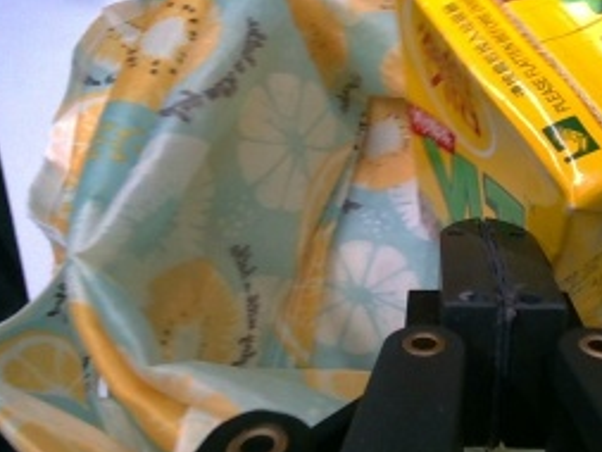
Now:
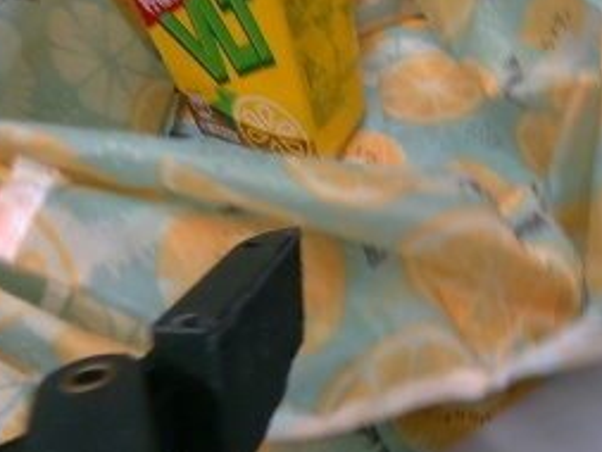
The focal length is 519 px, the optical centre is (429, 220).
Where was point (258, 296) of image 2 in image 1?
on the gripper
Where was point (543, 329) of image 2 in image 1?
out of view
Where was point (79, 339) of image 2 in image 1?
out of view
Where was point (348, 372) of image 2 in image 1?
out of view
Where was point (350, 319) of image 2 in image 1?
out of view
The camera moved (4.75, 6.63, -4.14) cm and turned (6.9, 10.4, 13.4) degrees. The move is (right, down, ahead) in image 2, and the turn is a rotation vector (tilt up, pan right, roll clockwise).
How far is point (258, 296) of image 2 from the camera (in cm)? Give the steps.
In image 1: it moves with the camera, so can't triangulate
Depth by eye ≈ 7.4 cm
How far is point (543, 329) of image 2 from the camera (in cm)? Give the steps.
In image 1: out of view, so can't triangulate
Depth by eye ≈ 12.2 cm
